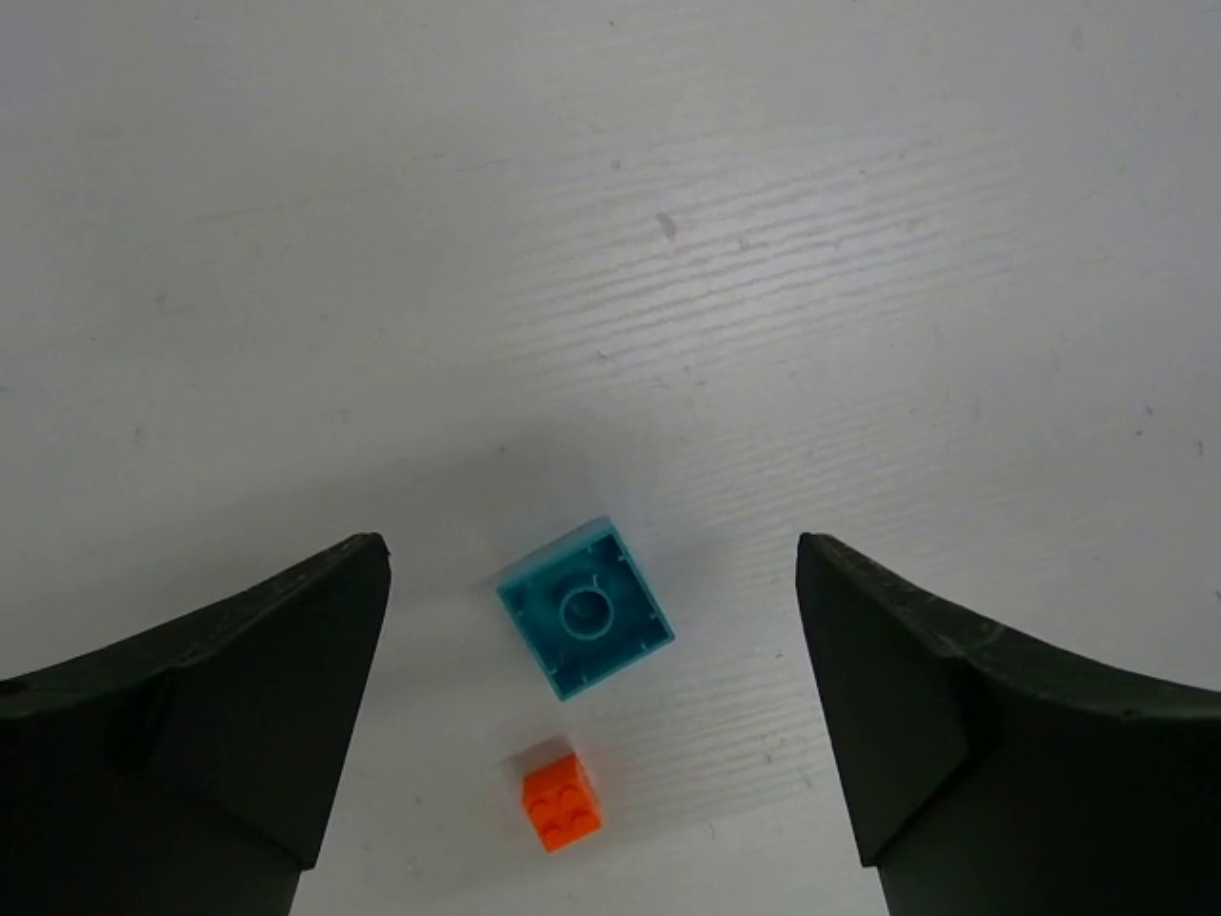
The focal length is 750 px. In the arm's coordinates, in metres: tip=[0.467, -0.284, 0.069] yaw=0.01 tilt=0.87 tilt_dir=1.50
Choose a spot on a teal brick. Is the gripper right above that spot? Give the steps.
Teal brick: at (584, 609)
Where the gripper would land: (581, 535)
Error right in the image ≈ 0.001 m
Error up in the image ≈ -0.018 m
Image right, in the arm's axes = (cos(yaw), sin(yaw)) = (cos(0.01), sin(0.01)) = (1.000, 0.010)
Image up, in the arm's axes = (-sin(yaw), cos(yaw)) = (-0.010, 1.000)
Move = error right × image right + error up × image up = 0.001 × (1.000, 0.010) + (-0.018) × (-0.010, 1.000) = (0.001, -0.018) m
Goal = tip + move = (0.467, -0.284) + (0.001, -0.018) = (0.468, -0.302) m
Length of the move = √(0.001² + (-0.018)²) = 0.018 m
Lined up (within 0.02 m)? 0.018 < 0.02, so yes
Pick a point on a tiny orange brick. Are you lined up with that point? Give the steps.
Tiny orange brick: at (561, 798)
Where the gripper would land: (581, 535)
Error right in the image ≈ -0.006 m
Error up in the image ≈ -0.068 m
Image right, in the arm's axes = (cos(yaw), sin(yaw)) = (cos(0.01), sin(0.01)) = (1.000, 0.010)
Image up, in the arm's axes = (-sin(yaw), cos(yaw)) = (-0.010, 1.000)
Move = error right × image right + error up × image up = -0.006 × (1.000, 0.010) + (-0.068) × (-0.010, 1.000) = (-0.005, -0.068) m
Goal = tip + move = (0.467, -0.284) + (-0.005, -0.068) = (0.462, -0.352) m
Length of the move = √((-0.005)² + (-0.068)²) = 0.068 m
Lined up (within 0.02 m)? 0.068 ≥ 0.02, so no
